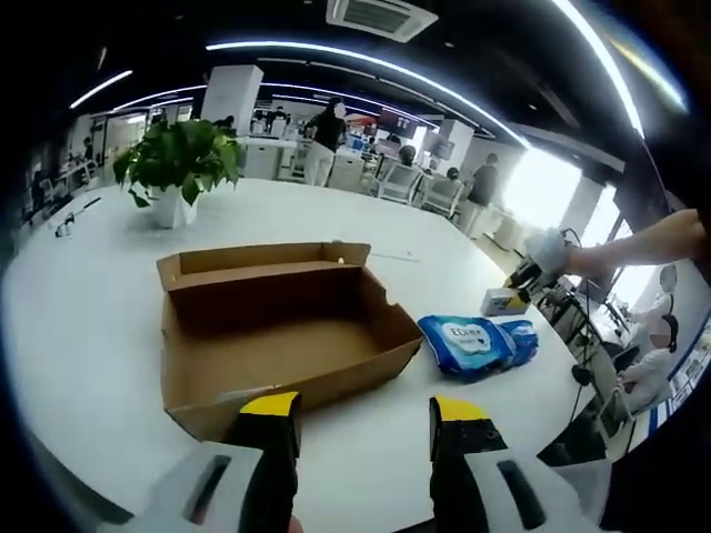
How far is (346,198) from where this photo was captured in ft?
3.071

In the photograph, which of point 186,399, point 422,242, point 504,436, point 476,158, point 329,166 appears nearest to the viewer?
point 186,399

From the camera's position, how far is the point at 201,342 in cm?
26.1

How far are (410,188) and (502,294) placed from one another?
2.529 meters

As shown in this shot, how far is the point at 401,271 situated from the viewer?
1.882 feet

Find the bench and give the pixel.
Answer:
[101,323]

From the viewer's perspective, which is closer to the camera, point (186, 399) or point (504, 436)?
point (186, 399)

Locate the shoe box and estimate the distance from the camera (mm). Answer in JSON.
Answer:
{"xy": [278, 333], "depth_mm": 322}

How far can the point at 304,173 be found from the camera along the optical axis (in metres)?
2.584

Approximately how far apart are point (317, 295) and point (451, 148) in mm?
3804

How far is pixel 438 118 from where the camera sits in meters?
4.546

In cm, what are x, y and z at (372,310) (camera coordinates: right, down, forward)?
(1.0, 3.4, 35.3)

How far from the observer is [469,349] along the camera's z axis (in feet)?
1.161

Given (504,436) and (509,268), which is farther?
(509,268)

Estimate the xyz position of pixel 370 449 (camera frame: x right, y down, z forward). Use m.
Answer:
(0.005, 0.191, 0.230)

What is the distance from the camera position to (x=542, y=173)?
3116mm

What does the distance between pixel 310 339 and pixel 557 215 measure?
455.0 cm

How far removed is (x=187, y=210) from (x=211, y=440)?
0.550m

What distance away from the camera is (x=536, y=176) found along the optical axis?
3258mm
